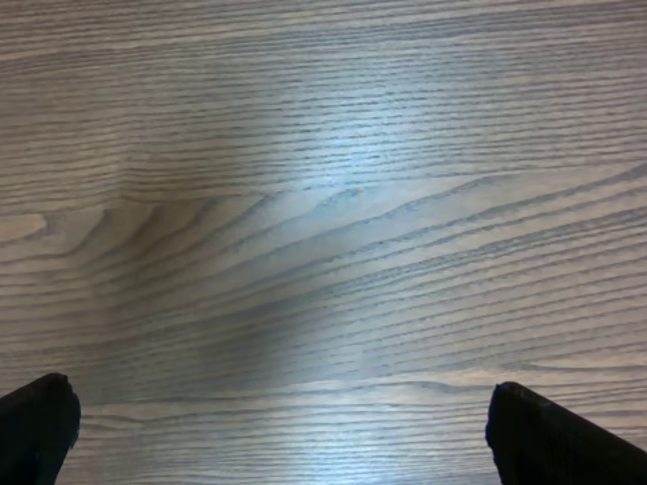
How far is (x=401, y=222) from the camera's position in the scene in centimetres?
26.9

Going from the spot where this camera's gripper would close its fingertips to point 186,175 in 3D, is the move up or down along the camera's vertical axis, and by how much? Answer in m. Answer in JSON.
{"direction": "up", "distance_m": 0.073}

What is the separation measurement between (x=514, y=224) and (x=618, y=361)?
0.116 metres

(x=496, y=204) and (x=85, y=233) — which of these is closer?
(x=85, y=233)

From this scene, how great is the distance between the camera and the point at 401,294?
0.901 ft

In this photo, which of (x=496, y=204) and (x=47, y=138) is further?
(x=496, y=204)

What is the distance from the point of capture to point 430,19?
0.842 feet

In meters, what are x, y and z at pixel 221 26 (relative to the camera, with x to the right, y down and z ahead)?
(-0.058, -0.123, 0.243)

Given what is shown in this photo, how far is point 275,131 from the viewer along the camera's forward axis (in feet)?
0.833

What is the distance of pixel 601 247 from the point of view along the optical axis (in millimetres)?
286

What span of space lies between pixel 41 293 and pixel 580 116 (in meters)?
0.340

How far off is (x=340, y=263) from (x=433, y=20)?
0.492ft

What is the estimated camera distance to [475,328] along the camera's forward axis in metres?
0.283

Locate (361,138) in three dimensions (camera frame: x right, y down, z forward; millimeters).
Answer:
(22, -61, 260)

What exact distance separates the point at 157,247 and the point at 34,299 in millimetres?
82

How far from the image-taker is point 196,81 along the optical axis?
245 millimetres

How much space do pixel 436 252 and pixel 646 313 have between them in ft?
0.468

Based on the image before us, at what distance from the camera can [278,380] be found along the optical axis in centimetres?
27.3

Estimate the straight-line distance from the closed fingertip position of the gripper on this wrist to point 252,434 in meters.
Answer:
0.204

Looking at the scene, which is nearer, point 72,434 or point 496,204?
point 72,434

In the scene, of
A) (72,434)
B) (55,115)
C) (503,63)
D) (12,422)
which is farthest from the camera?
(503,63)

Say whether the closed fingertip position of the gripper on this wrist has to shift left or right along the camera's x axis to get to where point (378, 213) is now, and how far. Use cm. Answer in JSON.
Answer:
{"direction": "right", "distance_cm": 4.2}

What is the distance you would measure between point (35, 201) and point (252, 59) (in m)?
0.152

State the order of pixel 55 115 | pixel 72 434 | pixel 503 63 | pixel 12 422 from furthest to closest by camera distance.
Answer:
pixel 503 63, pixel 55 115, pixel 72 434, pixel 12 422

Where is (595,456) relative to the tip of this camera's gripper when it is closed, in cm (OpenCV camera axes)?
(5.0, -0.2, -2.6)

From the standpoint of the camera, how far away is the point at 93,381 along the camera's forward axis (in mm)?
259

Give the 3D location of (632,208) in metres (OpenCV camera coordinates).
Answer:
(0.188, -0.021, 0.285)
